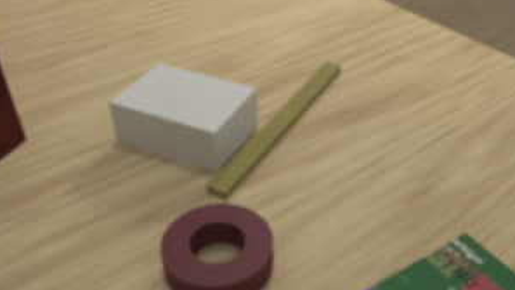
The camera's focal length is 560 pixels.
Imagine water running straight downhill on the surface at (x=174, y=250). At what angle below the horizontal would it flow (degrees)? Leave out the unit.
0

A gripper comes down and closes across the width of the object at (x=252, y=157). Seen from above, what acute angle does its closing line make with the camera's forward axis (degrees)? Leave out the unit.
60

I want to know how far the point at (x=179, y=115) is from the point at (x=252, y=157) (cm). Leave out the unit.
5.8

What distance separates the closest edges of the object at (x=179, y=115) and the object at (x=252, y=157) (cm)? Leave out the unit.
0.6

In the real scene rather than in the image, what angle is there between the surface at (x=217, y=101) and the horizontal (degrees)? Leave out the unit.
0

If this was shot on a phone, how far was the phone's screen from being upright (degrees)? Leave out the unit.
37

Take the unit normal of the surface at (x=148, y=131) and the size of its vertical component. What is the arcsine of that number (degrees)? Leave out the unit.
0

